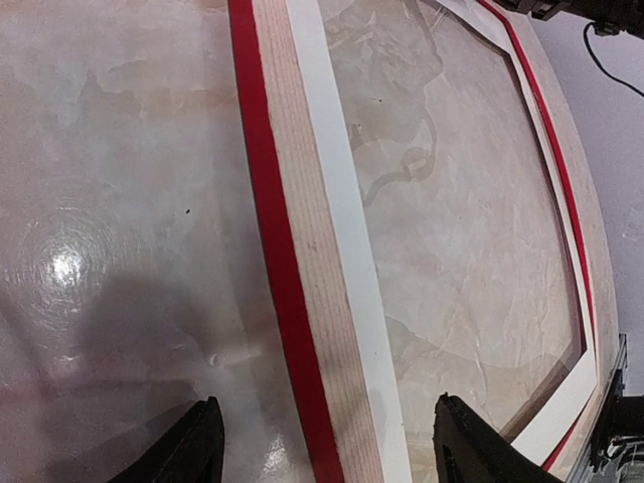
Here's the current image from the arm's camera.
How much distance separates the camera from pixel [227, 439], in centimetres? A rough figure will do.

10

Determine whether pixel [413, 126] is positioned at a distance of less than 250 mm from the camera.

Yes

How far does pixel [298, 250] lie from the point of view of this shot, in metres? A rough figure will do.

0.10

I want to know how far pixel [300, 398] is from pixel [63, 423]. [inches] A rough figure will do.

3

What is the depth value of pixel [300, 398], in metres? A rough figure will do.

0.11

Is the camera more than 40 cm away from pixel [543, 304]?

No

